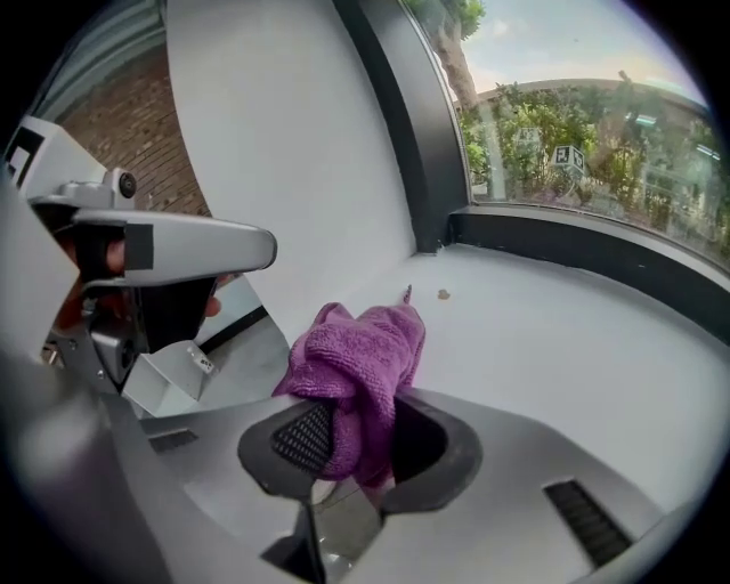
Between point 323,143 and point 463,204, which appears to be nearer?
point 323,143

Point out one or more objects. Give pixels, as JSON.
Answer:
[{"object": "sill", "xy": [548, 343]}, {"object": "cloth", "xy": [356, 364]}]

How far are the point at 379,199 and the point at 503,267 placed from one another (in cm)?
18.4

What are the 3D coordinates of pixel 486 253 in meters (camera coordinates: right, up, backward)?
(0.170, 0.061, -0.211)

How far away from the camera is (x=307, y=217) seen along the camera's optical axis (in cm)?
17.8

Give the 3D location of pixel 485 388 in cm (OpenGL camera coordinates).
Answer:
(7.8, -6.0, -9.2)

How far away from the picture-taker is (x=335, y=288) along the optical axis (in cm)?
22.4

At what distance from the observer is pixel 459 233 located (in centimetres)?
24.6

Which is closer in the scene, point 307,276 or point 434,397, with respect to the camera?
point 434,397

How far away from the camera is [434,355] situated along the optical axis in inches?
4.96

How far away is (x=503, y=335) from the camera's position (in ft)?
0.379

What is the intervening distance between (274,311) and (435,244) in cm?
24.0

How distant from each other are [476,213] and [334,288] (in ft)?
0.737

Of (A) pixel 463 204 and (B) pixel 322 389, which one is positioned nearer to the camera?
(B) pixel 322 389

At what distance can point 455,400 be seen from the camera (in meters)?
0.073

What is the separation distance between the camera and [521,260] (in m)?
0.174

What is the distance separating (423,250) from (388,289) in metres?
0.106

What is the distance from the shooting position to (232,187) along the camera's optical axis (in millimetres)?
128
